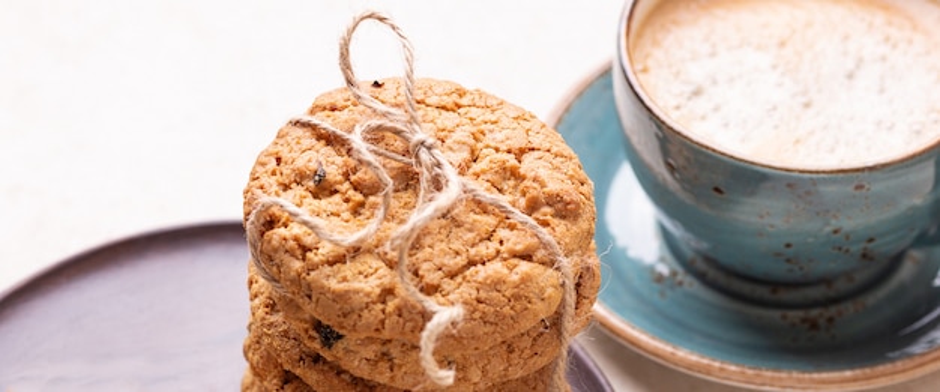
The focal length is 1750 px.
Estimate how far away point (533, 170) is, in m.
0.356
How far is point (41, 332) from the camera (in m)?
0.445
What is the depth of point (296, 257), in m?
0.341
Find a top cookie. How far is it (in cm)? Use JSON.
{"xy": [451, 241], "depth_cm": 34.4}
